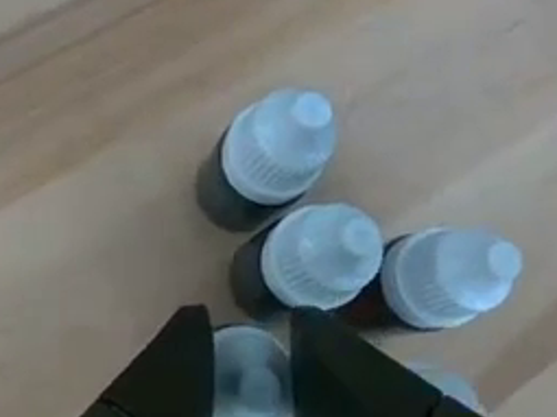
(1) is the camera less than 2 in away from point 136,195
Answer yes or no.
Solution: No
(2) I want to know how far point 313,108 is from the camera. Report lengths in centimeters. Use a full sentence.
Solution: Point 313,108 is at a depth of 11.2 cm.
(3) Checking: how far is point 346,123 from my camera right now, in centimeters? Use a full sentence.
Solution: From the viewpoint of this photo, point 346,123 is 16.5 cm away.
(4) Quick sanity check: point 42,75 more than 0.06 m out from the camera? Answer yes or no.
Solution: Yes
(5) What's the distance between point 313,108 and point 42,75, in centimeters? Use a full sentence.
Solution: From point 313,108 to point 42,75 it is 6.6 cm.
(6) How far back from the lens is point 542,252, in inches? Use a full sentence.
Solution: Point 542,252 lies at roughly 6.8 in from the camera.
